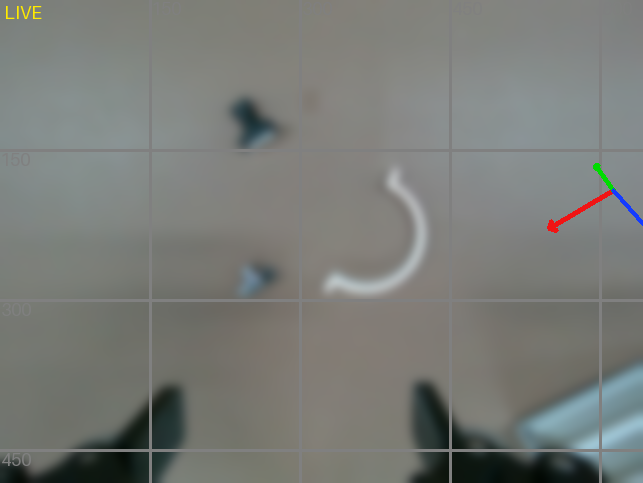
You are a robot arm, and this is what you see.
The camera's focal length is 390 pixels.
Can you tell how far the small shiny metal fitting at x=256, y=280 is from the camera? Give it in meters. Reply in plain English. 0.554 m, roughly.
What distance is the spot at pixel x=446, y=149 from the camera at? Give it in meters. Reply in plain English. The camera is 0.527 m from the spot at pixel x=446, y=149.
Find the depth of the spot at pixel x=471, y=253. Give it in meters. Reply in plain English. Looks like 0.550 m.
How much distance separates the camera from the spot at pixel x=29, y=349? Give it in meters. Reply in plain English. Roughly 0.607 m from the viewpoint.
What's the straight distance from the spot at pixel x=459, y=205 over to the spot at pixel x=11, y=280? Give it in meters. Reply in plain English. Straight line: 0.675 m.
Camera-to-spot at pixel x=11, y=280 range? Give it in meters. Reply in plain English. Close to 0.588 m.
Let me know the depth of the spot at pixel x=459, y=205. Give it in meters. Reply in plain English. I'd estimate 0.539 m.
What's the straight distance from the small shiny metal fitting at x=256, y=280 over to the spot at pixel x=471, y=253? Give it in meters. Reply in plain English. It's about 0.307 m.
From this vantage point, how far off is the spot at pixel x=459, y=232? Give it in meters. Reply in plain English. The spot at pixel x=459, y=232 sits about 0.546 m away.
